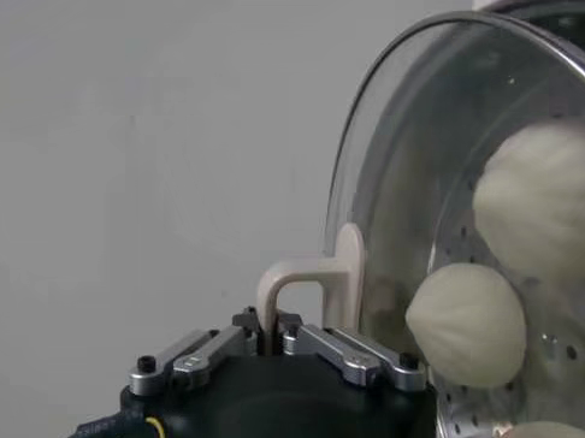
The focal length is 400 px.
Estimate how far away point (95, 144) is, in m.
0.519
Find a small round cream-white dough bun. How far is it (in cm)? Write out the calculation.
Pixel: (466, 325)
Edge pixels: (423, 350), (519, 302)
Span in pixels = sqrt((519 - 423)^2 + (350 - 302)^2) = 107 px
Actual span: about 6.2 cm
Distance = focal length * actual span / span in pixels = 400 * 6.2 / 107 = 23.2 cm
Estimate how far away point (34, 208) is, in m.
0.525
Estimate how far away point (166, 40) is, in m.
0.511
